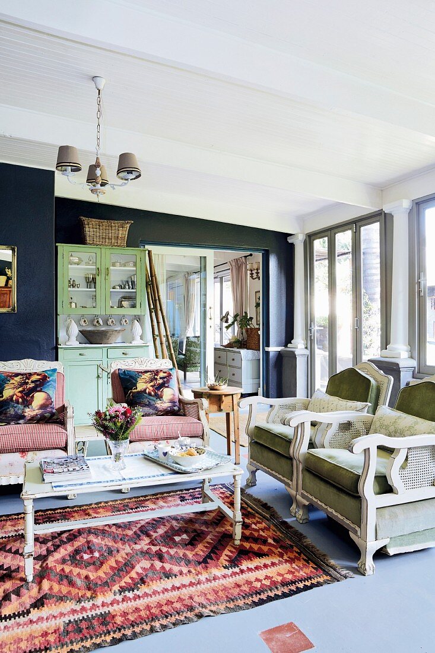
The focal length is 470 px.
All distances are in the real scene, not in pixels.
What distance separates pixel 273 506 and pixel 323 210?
175 inches

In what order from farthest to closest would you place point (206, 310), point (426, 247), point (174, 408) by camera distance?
point (206, 310) → point (426, 247) → point (174, 408)

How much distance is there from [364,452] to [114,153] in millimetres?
3416

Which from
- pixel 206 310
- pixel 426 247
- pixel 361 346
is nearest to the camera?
pixel 426 247

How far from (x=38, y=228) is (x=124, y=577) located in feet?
12.5

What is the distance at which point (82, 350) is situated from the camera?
555 centimetres

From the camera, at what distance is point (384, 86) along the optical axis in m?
3.33

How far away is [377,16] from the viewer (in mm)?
2588

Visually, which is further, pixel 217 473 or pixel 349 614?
pixel 217 473

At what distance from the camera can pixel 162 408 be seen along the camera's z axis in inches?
162

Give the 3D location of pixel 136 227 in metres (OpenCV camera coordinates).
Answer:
(-1.09, -1.33, 6.27)

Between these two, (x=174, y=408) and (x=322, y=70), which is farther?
(x=174, y=408)

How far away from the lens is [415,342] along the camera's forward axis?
197 inches

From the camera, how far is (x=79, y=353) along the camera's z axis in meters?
5.52

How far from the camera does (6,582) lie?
2.34 metres

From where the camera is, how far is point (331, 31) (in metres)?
2.74

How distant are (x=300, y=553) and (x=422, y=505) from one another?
74 centimetres

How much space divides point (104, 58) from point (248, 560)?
3282 millimetres

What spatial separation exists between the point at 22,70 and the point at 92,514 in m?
3.16

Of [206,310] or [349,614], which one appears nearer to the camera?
[349,614]

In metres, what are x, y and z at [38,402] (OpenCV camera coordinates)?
(-1.47, 0.62, 3.82)

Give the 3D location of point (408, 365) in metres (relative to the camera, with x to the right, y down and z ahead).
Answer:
(2.02, 0.41, 4.91)

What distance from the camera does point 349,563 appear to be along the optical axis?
8.37 ft
